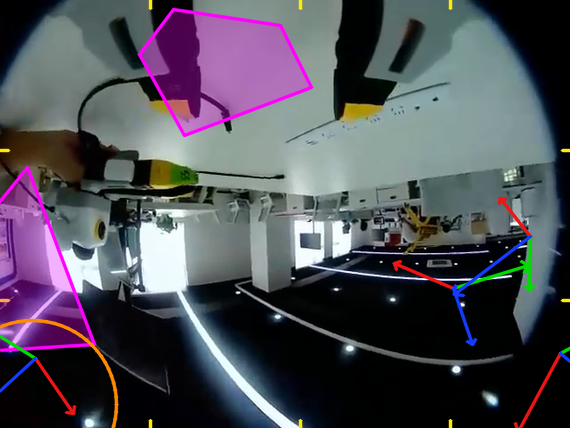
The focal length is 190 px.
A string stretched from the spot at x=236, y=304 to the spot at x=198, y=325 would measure 5.0 feet.
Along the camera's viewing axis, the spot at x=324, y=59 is 0.4 feet out.
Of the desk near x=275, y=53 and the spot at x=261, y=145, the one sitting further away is the spot at x=261, y=145.
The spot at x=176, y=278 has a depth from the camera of 13.1 feet.
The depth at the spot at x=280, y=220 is 14.9 feet.
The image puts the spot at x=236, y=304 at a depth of 12.5 feet.
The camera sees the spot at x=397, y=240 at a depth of 17.6 feet.
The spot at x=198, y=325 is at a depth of 7.8 feet.
